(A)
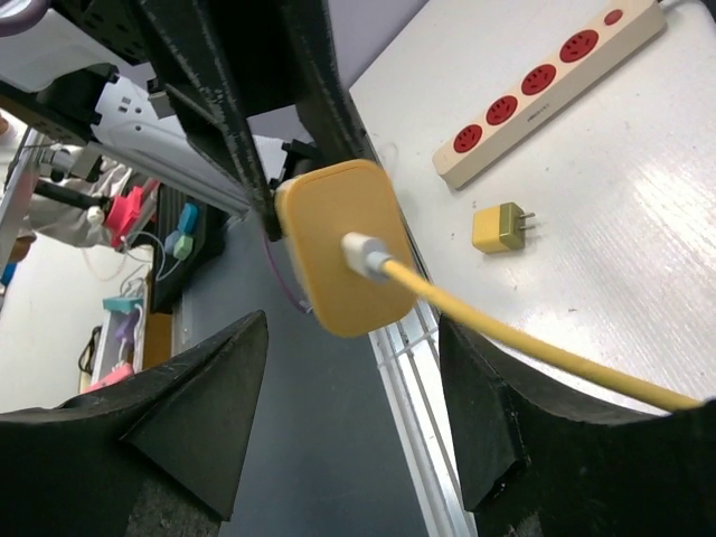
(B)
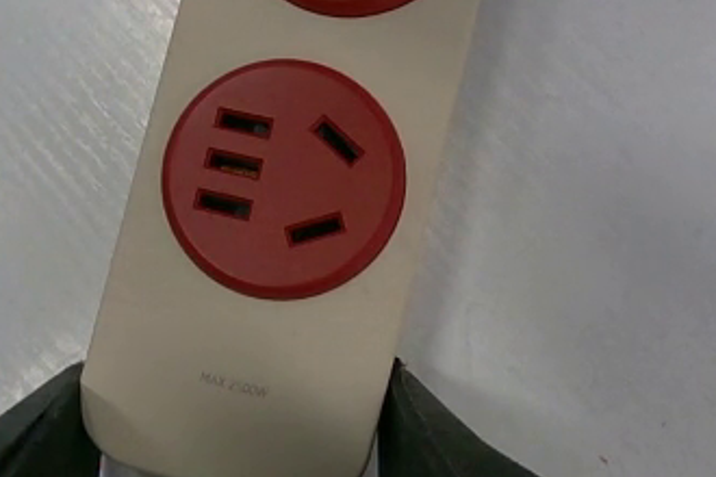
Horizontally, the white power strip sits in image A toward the right.
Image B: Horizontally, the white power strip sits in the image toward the left.
